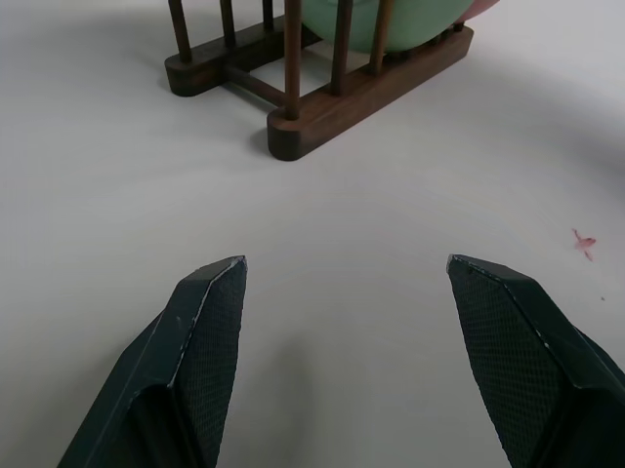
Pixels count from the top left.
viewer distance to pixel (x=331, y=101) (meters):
0.233
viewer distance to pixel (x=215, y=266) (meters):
0.092
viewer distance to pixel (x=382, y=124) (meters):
0.260
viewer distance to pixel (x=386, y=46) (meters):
0.247
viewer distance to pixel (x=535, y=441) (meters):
0.065
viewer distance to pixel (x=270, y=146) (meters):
0.227
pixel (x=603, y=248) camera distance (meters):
0.192
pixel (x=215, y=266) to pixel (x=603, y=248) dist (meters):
0.197
